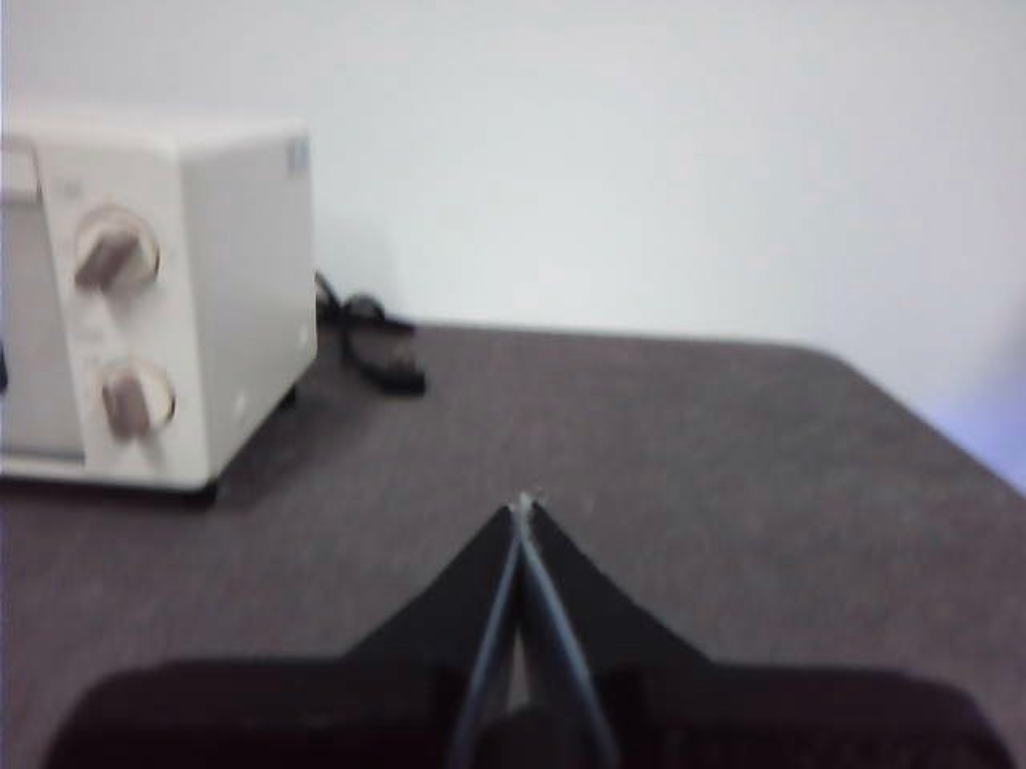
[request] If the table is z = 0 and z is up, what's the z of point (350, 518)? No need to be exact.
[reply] 0 cm.
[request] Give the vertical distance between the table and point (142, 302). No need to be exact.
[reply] 13 cm.
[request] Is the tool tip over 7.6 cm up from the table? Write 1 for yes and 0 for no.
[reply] 1.
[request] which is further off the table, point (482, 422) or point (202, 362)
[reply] Point (202, 362).
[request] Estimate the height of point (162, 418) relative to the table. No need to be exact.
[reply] 7 cm.
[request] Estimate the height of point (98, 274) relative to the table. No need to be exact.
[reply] 15 cm.
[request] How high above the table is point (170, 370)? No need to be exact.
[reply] 9 cm.
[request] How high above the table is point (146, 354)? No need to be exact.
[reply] 10 cm.
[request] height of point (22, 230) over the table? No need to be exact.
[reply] 16 cm.
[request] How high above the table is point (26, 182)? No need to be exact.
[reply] 18 cm.
